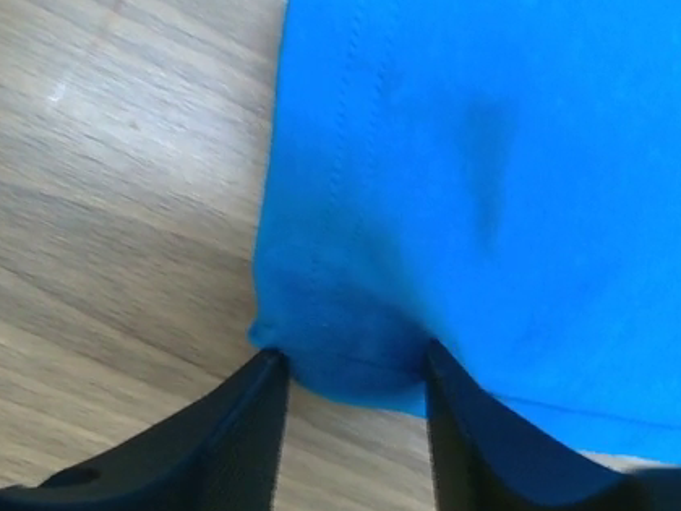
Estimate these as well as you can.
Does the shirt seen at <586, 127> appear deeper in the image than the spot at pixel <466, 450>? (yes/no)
yes
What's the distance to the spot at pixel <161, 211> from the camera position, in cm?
14.2 cm
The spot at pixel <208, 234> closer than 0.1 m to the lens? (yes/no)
no
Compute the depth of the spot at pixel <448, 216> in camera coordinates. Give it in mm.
140 mm
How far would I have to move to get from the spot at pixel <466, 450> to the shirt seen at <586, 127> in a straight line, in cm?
8.0 cm
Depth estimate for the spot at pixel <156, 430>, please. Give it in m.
0.095 m
